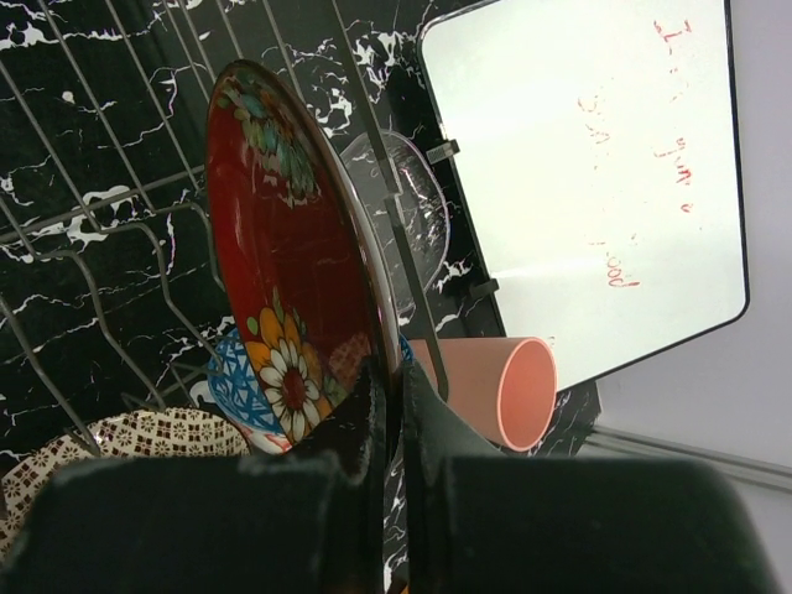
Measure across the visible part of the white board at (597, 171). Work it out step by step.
True span: about 28.9 cm
Endpoints: (469, 213), (735, 128)
Apparent span = sqrt((735 - 469)^2 + (213 - 128)^2) = 279 px
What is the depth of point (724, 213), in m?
0.522
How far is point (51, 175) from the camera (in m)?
0.257
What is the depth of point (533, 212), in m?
0.488
